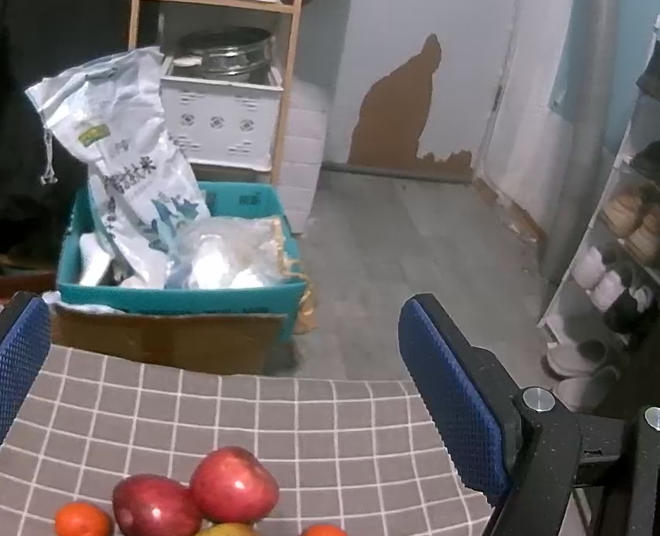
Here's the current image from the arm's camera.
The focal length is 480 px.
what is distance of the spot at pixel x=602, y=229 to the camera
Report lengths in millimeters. 1072 mm
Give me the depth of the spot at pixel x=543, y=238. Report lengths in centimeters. 166 cm
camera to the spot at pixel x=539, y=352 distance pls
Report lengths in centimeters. 122 cm
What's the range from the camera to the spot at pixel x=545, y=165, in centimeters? 164 cm
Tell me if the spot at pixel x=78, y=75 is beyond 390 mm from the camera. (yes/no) yes
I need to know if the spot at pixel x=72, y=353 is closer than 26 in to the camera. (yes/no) yes
